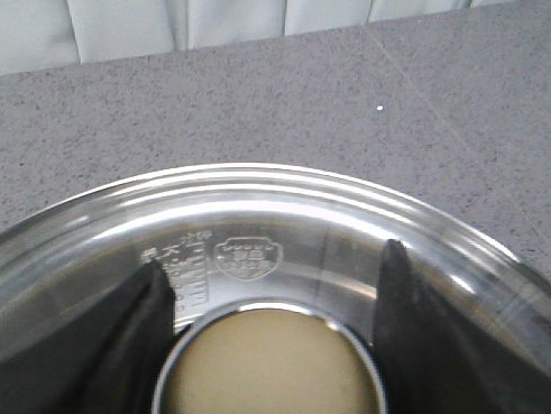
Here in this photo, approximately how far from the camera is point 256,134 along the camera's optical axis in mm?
433

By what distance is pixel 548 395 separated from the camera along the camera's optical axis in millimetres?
73

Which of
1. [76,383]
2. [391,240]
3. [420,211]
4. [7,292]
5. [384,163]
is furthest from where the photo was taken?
[384,163]

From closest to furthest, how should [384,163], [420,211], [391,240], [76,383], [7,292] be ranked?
[76,383] → [391,240] → [7,292] → [420,211] → [384,163]

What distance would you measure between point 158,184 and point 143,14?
301 mm

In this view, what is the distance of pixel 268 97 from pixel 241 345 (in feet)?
1.246

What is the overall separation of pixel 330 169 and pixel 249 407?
0.325m

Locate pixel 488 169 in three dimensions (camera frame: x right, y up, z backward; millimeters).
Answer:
(165, 29, -422)

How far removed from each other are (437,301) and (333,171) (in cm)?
31.5

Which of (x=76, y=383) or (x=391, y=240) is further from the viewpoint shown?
(x=391, y=240)

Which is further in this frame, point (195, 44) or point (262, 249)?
point (195, 44)

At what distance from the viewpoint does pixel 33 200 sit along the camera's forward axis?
0.376m

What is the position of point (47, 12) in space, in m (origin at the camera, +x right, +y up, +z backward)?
(-0.178, 0.152, -0.432)

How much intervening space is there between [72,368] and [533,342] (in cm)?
15.4

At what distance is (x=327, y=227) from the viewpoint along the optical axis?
22.1cm

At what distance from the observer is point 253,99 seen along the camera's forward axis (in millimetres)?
461

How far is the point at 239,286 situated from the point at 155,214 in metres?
0.048

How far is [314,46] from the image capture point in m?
0.520

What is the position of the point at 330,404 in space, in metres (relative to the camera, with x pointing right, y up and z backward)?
(0.010, -0.034, -0.097)

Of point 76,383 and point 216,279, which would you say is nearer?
point 76,383

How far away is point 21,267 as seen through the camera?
186 mm

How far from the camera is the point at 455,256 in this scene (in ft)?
0.652

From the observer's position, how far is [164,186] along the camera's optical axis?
21.0 centimetres
